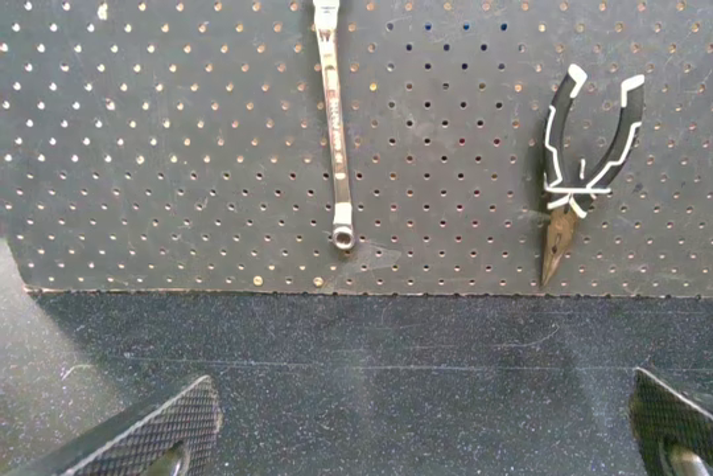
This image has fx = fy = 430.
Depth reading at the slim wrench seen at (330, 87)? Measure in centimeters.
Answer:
It's roughly 29.3 centimetres from the lens.
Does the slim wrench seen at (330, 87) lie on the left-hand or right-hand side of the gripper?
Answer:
My answer: left.
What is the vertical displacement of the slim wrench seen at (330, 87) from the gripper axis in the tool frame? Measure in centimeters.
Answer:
Just 3.6 centimetres up.
